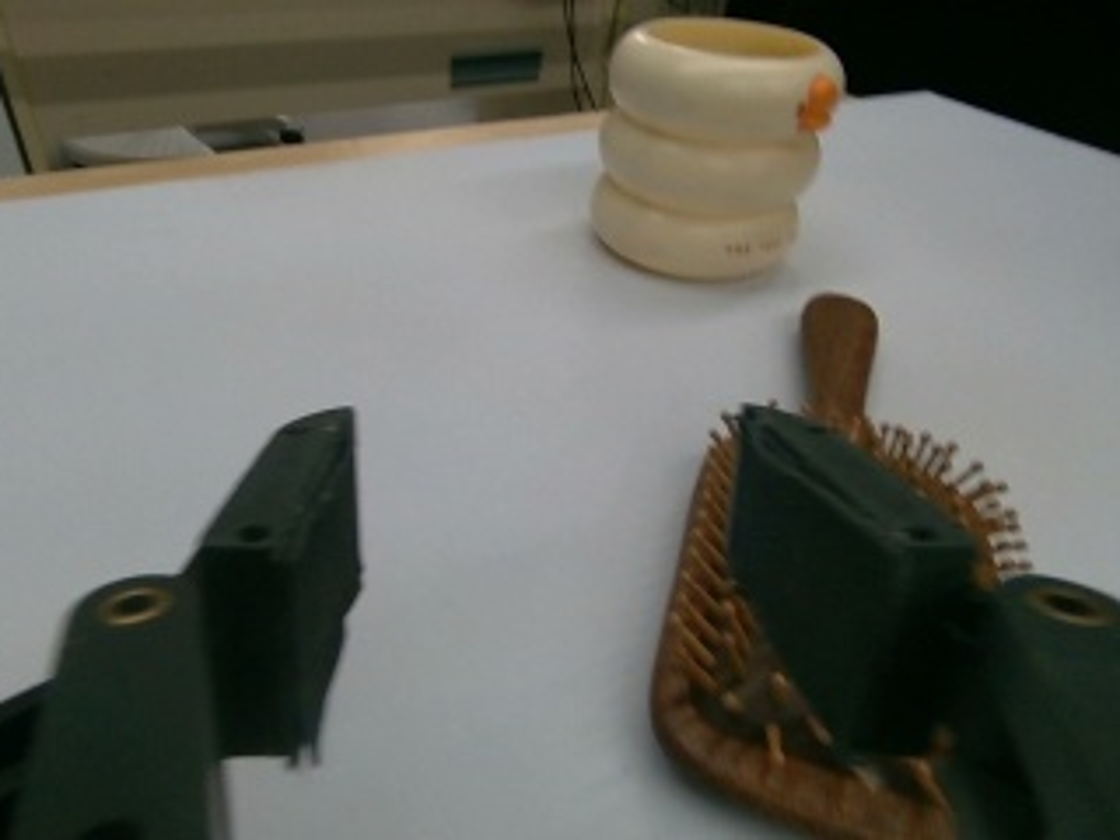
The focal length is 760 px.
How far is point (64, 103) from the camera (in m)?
1.283
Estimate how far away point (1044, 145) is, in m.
0.558
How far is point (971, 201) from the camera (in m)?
0.462
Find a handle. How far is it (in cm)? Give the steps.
Position in the image: (838, 320)
Endpoints: (806, 362), (873, 362)
Span in pixels = 873 - 806 = 67 px
Actual span ≈ 2.5 cm
Distance = focal length * actual span / span in pixels = 760 * 2.5 / 67 = 28.4 cm
